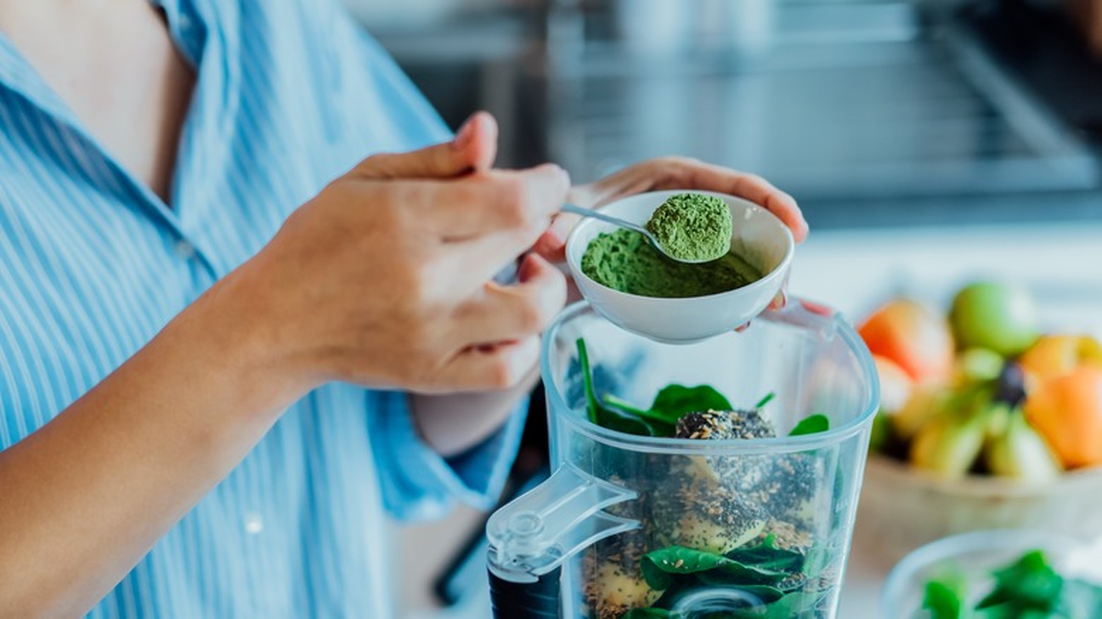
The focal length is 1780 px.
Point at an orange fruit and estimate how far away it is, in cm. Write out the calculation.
Pixel: (910, 339)
Edge pixels: (872, 314), (951, 365)
Size in the image = sqrt((951 - 872)^2 + (365 - 314)^2) = 94 px
True size: about 7.5 cm
Depth = focal length * true size / size in the image = 1780 * 7.5 / 94 = 142.0 cm
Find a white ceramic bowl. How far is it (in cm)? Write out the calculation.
Pixel: (694, 310)
Edge pixels: (578, 281), (790, 264)
Size in the image = sqrt((790 - 578)^2 + (281 - 264)^2) = 213 px
True size: about 10.2 cm
Depth = focal length * true size / size in the image = 1780 * 10.2 / 213 = 85.2 cm
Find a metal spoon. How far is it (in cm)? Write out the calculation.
Pixel: (627, 226)
Edge pixels: (564, 204), (705, 262)
Size in the image = sqrt((705 - 564)^2 + (262 - 204)^2) = 152 px
True size: about 7.5 cm
Depth = focal length * true size / size in the image = 1780 * 7.5 / 152 = 87.8 cm
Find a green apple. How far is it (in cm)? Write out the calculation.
Pixel: (993, 317)
Edge pixels: (951, 308), (1036, 327)
Size in the image = sqrt((1036 - 951)^2 + (327 - 308)^2) = 87 px
True size: about 7.0 cm
Depth = focal length * true size / size in the image = 1780 * 7.0 / 87 = 143.2 cm
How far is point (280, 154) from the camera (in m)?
1.137
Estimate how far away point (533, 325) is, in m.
0.885
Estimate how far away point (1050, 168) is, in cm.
172.7
